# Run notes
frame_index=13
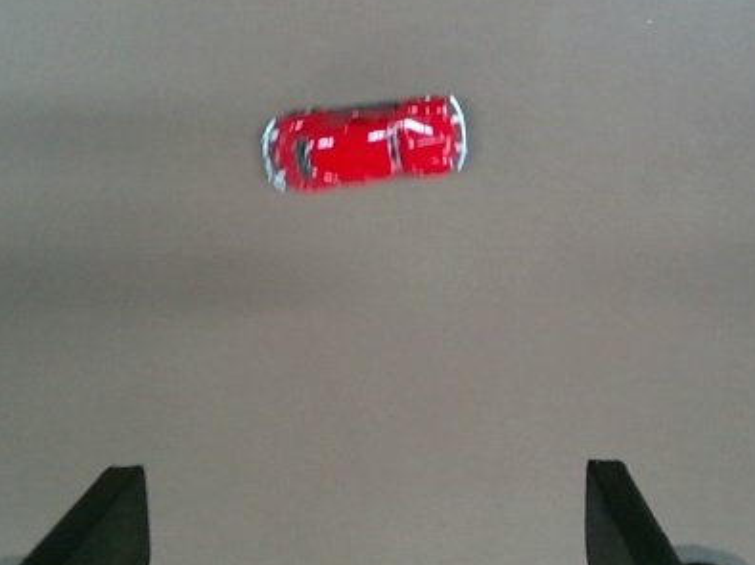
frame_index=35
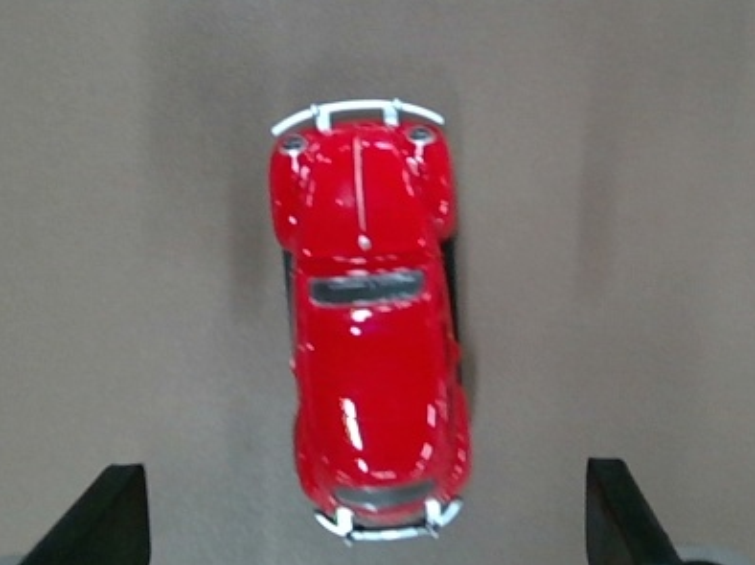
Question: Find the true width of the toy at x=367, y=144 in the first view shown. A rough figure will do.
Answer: Somewhere near 44 mm.

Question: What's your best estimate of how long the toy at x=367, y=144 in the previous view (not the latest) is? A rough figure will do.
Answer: It's 120 mm long.

